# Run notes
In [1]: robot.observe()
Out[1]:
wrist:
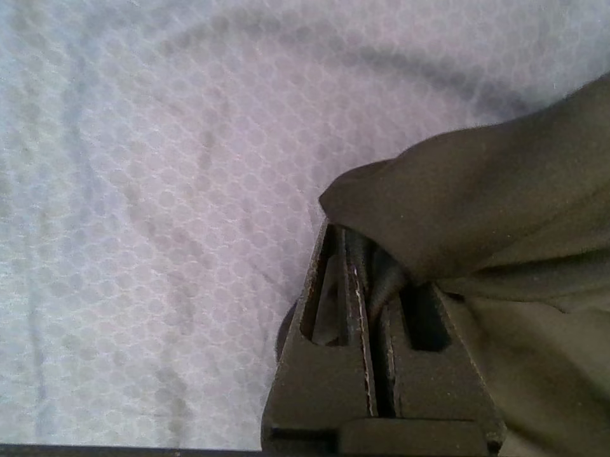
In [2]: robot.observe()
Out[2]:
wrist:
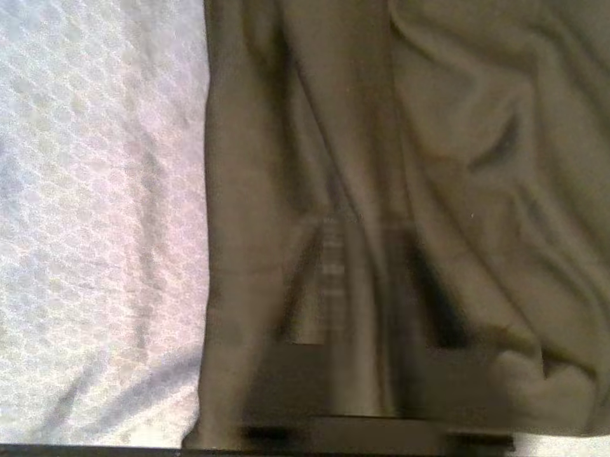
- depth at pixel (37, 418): 21.0 centimeters
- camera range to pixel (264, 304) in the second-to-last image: 17.7 centimeters
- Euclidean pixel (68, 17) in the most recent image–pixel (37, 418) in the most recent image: 18.8 centimeters
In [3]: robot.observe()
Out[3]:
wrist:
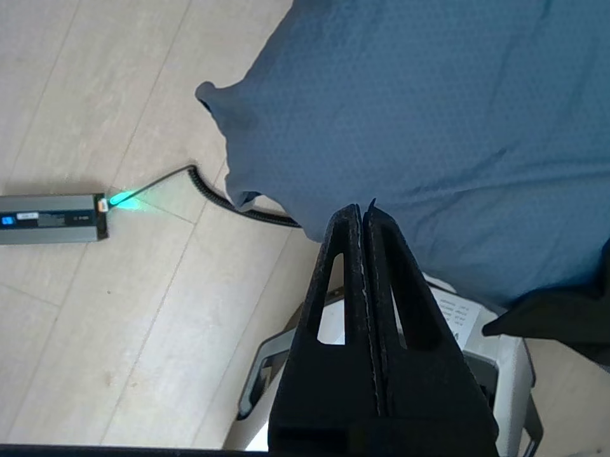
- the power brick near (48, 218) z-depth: 95.7 centimeters
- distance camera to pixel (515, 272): 40.3 centimeters
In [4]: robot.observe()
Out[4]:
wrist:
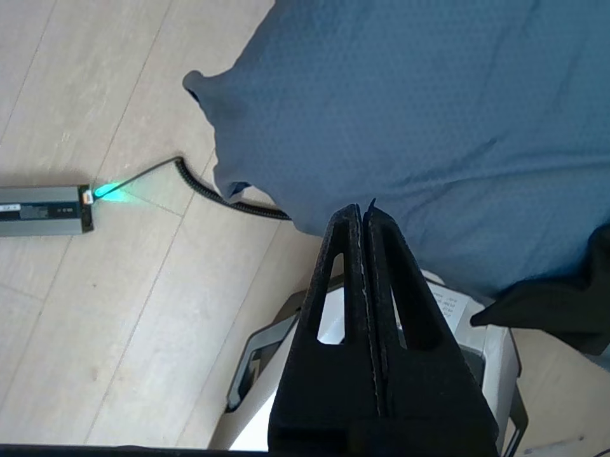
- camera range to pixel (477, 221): 38.8 centimeters
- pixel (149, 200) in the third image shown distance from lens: 100.1 centimeters
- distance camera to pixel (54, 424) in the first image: 17.6 centimeters
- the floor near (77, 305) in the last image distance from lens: 101.7 centimeters
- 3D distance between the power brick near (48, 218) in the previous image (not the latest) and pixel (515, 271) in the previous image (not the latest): 97.1 centimeters
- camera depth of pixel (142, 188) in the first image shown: 17.2 centimeters
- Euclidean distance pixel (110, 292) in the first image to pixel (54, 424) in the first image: 6.2 centimeters
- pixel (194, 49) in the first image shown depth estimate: 16.9 centimeters
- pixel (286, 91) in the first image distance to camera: 17.2 centimeters
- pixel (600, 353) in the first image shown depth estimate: 17.1 centimeters
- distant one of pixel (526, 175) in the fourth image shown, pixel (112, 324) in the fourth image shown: pixel (112, 324) in the fourth image shown
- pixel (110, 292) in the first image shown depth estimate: 17.4 centimeters
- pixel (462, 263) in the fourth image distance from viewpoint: 42.2 centimeters
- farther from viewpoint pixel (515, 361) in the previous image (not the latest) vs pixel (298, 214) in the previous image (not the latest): pixel (515, 361) in the previous image (not the latest)
